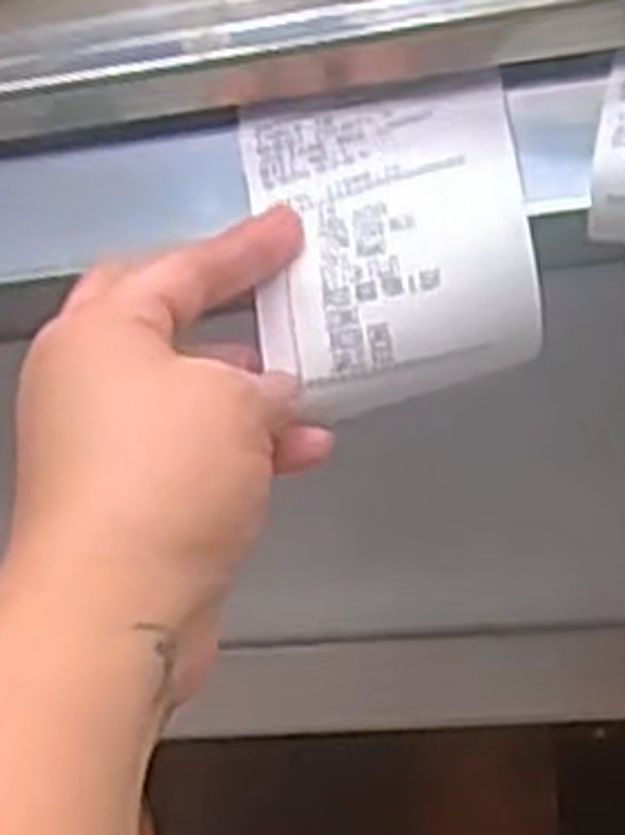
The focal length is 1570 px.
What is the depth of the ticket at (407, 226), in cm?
43.7
